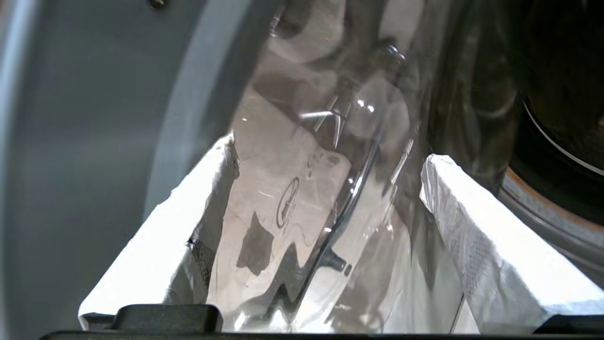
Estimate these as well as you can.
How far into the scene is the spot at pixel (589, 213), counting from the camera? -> Approximately 46.9 centimeters.
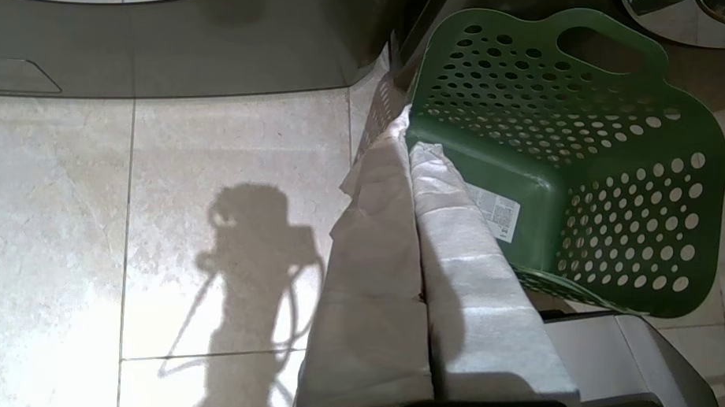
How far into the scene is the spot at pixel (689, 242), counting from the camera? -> Approximately 61.0 centimeters.
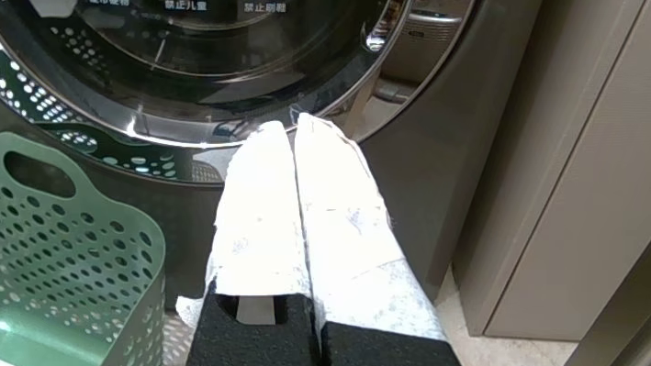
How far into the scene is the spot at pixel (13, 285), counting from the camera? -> Approximately 81.3 centimeters.
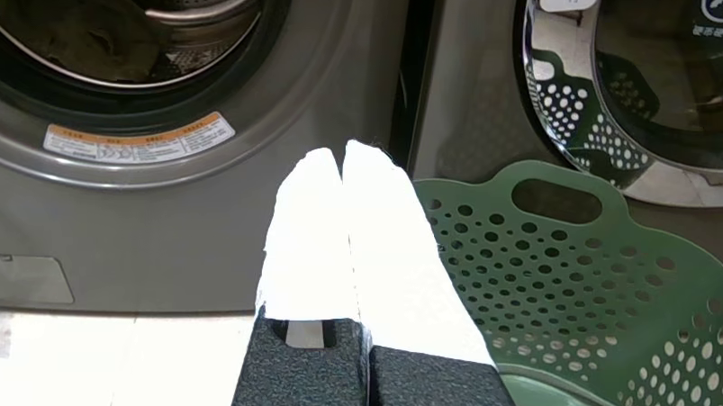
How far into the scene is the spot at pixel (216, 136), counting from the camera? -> Approximately 72.4 centimeters.
